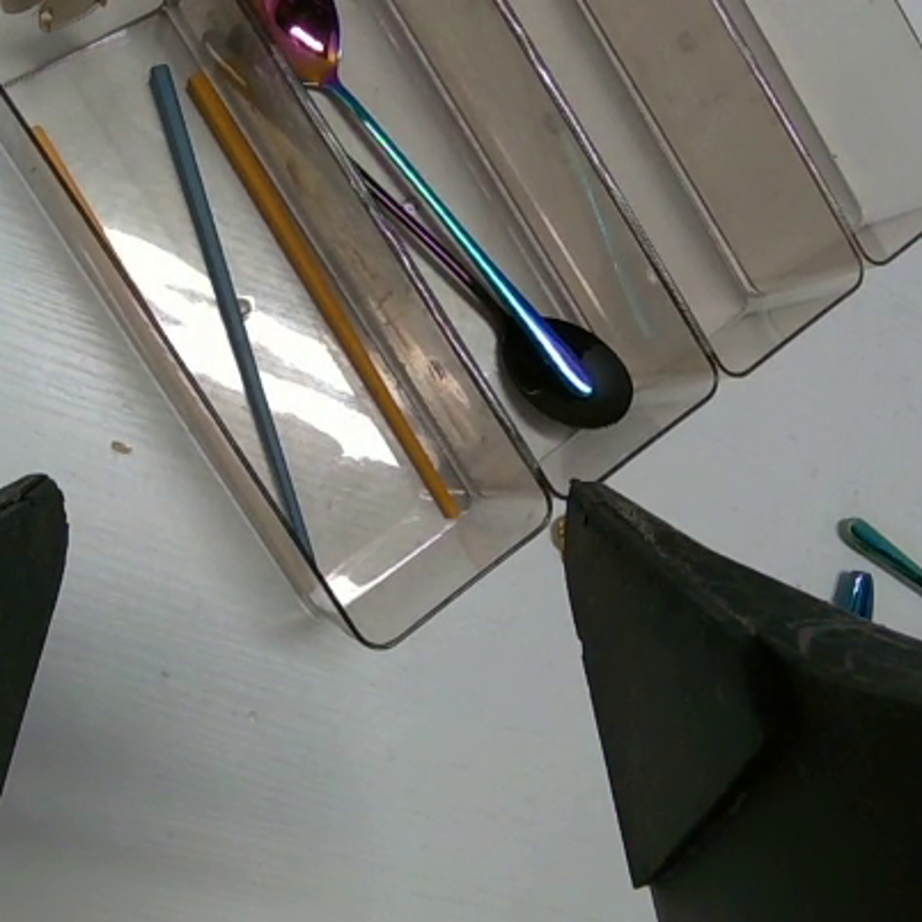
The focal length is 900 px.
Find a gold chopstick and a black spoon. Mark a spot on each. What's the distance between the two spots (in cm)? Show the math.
Gold chopstick: at (313, 285), depth: about 33.4 cm
Black spoon: at (604, 391), depth: about 35.0 cm
Gap in the image plane: about 11.9 cm
Depth gap = 35.0 - 33.4 = 1.6 cm
Straight-line distance = sqrt(gap in the image plane^2 + depth gap^2) = sqrt(11.9^2 + 1.6^2) = 12.0 cm
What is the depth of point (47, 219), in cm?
31.4
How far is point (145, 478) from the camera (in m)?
0.315
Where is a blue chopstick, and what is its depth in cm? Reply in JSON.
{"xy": [221, 276], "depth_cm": 32.3}
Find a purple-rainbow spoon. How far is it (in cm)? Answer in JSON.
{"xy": [294, 12], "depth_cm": 32.0}
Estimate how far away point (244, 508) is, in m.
0.323
